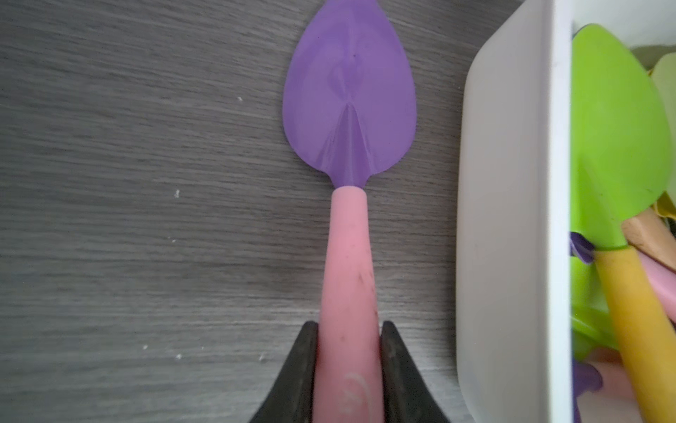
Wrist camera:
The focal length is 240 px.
Prompt: Is the fingertip distance to the shovel @ x=349, y=102 shorter than 0.05 m?
Response: no

